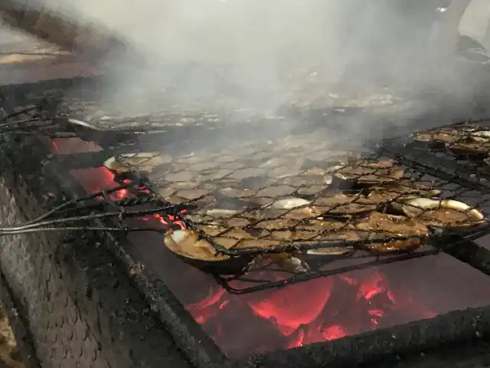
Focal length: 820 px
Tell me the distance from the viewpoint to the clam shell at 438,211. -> About 87.4 cm from the camera.
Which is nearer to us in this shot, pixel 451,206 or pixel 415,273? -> Pixel 451,206.
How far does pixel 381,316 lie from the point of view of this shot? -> Approximately 99.1 cm.
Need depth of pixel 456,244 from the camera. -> That's 82.6 cm.
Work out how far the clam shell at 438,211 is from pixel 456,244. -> Somewhere around 5.7 cm.
